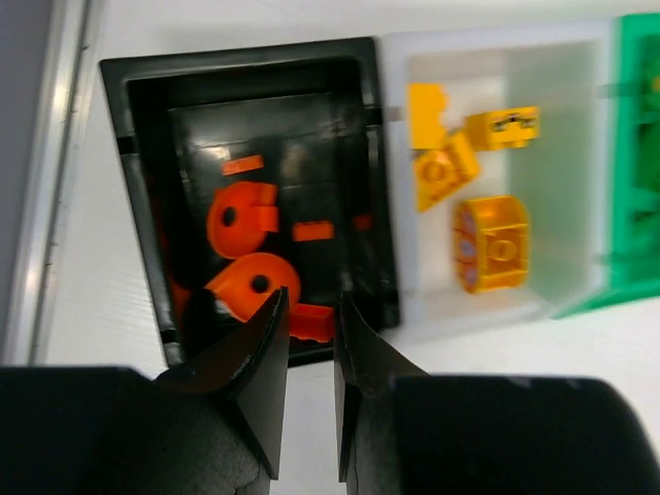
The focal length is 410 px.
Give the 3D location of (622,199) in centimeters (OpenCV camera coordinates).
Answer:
(15.9, -2.7, 21.7)

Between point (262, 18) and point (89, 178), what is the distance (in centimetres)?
14.4

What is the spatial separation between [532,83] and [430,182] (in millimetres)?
85

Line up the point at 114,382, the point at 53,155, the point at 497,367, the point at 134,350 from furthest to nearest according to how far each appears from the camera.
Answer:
the point at 497,367
the point at 134,350
the point at 53,155
the point at 114,382

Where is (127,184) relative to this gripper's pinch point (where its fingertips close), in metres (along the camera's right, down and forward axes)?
(-0.082, -0.047, 0.026)

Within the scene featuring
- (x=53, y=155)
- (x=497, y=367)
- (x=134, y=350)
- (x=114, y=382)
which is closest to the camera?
(x=114, y=382)

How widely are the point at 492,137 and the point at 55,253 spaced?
0.929 ft

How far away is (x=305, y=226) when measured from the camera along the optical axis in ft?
0.865

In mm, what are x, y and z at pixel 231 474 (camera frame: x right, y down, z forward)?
(-16, 36, 64)

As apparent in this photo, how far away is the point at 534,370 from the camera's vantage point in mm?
327

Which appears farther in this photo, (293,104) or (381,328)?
(293,104)

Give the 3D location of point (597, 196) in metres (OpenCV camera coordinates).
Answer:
(0.145, -0.029, 0.215)

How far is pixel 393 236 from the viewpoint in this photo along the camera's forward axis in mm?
200

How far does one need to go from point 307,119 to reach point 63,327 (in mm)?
208

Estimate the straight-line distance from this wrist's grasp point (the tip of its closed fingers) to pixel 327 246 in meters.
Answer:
0.124

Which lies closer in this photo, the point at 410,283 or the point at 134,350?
the point at 410,283

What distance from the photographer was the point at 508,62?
0.737 feet

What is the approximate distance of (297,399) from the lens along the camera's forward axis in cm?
29.7

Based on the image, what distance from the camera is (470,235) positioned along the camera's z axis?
258mm

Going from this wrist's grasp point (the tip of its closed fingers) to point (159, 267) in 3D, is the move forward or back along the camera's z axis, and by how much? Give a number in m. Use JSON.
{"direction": "forward", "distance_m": 0.037}

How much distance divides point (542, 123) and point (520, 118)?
1.4 centimetres

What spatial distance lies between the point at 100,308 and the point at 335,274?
156mm

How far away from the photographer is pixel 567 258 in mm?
239

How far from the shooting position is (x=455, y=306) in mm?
266

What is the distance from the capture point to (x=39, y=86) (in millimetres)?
239

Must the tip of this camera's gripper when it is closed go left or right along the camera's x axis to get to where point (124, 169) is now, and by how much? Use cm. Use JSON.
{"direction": "left", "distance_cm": 8.3}

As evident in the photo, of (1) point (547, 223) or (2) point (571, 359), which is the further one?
(2) point (571, 359)
